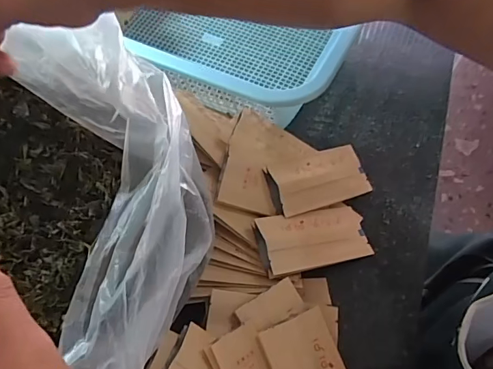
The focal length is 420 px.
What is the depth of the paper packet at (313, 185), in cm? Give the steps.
Edge pixels: (278, 191), (361, 167)
True span: about 8.2 cm
Apparent span = sqrt((361 - 278)^2 + (191 - 167)^2) = 86 px
Distance from the camera = focal length * true span / apparent span = 420 * 8.2 / 86 = 40.0 cm
